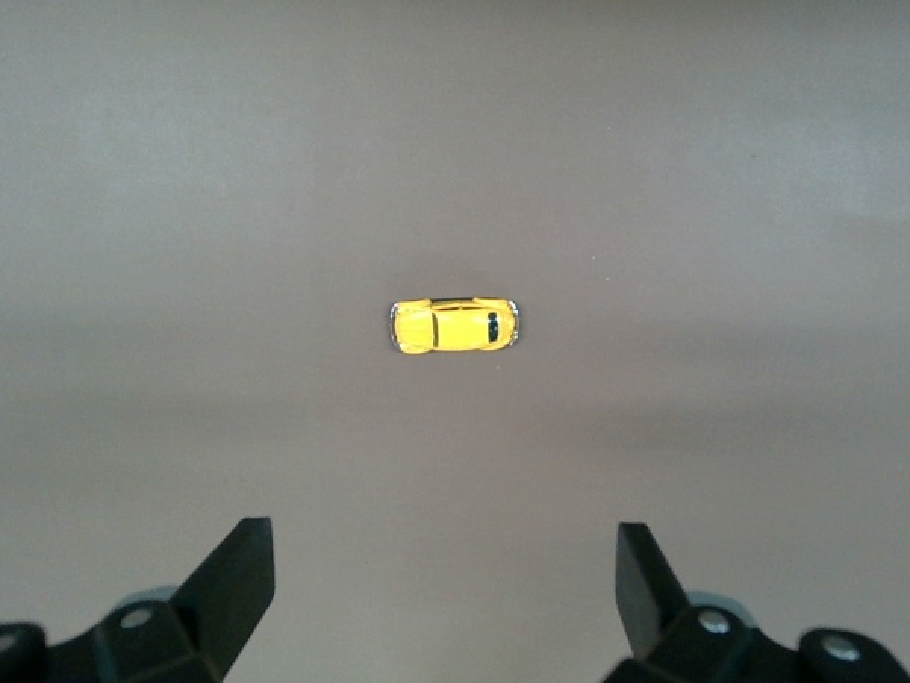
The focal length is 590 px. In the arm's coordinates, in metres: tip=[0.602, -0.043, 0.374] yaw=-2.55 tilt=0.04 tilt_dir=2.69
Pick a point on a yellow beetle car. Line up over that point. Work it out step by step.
Yellow beetle car: at (470, 323)
Spot straight below the gripper: (463, 333)
Gap right in the picture ≈ 0.006 m
Gap up in the picture ≈ 0.008 m
Picture right, in the arm's axes = (cos(yaw), sin(yaw)) = (cos(-2.55), sin(-2.55)) = (-0.830, -0.558)
Picture up, in the arm's axes = (-sin(yaw), cos(yaw)) = (0.558, -0.830)
Move = gap right · picture right + gap up · picture up = 0.006 · (-0.830, -0.558) + 0.008 · (0.558, -0.830) = (-0.001, -0.010) m
New position = tip + move = (0.602, -0.043) + (-0.001, -0.010) = (0.601, -0.053) m
Distance to move = √((-0.001)² + (-0.010)²) = 0.010 m
Lined up before moving (within 0.02 m)? 0.010 < 0.02, so yes
